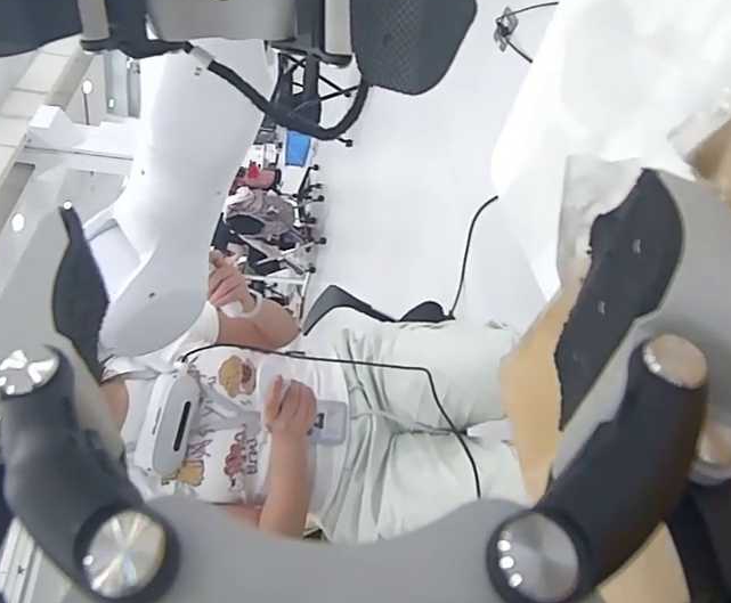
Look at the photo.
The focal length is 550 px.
> distance camera the surface at <344, 307>
Around 1.155 m.
> Tell me by how much the surface at <103, 233> is farther from the camera than the surface at <615, 332>.
Around 0.337 m.
> Judging from the image, how far is the surface at <630, 91> from the surface at <111, 470>?
Around 0.393 m.
> how far between the surface at <465, 97> and the surface at <341, 531>
Around 1.547 m.
